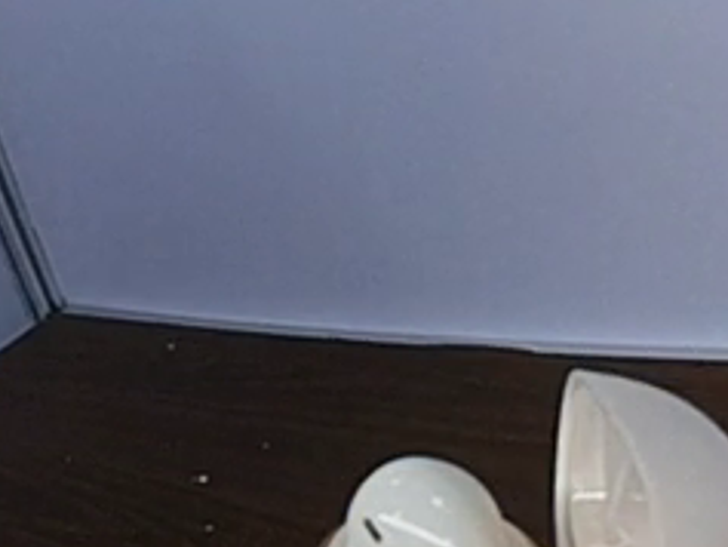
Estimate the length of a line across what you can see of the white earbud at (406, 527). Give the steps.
Physical size ≈ 1.5 cm
Opposite edges: (348, 527), (508, 527)
Size in pixels = 508 - 348 = 160 px
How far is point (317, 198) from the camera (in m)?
0.771
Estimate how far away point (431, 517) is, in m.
0.089
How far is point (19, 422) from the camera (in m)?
0.775
